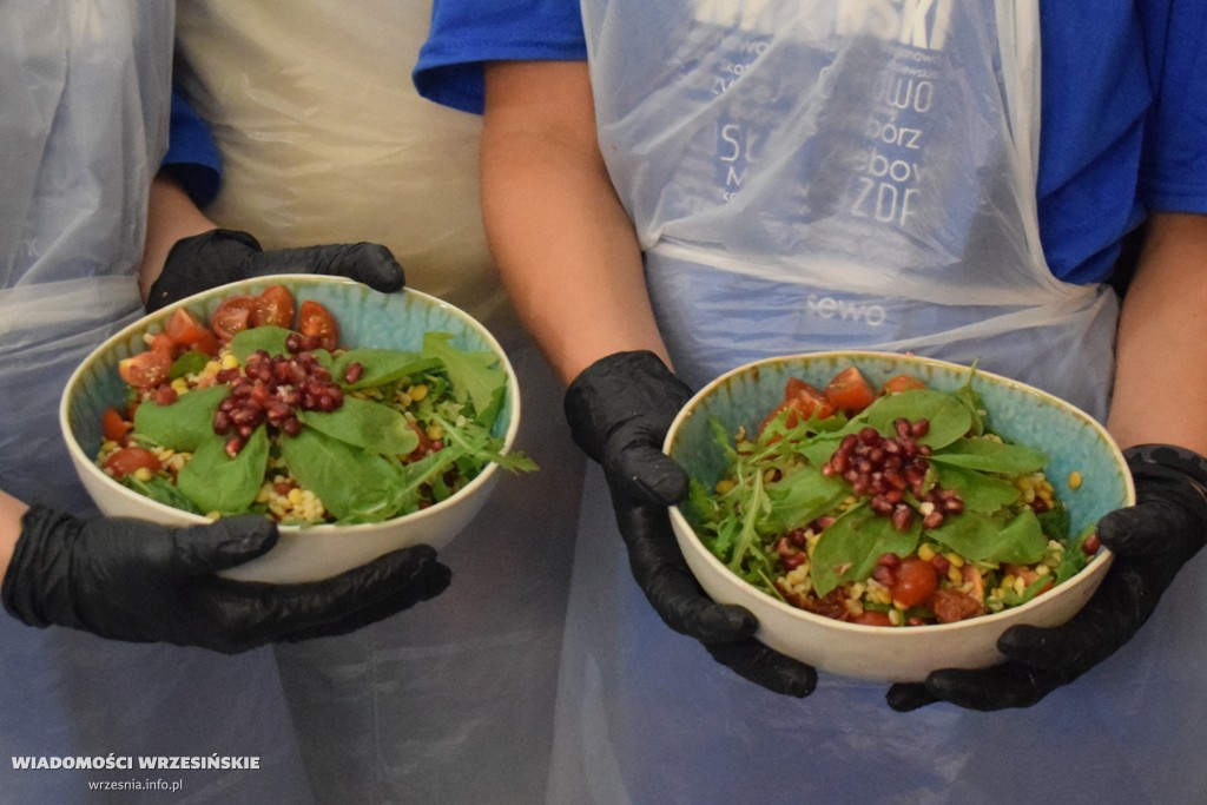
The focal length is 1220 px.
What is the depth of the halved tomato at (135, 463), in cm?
76.2
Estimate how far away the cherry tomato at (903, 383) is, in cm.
82.3
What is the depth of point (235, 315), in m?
0.870
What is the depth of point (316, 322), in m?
0.891
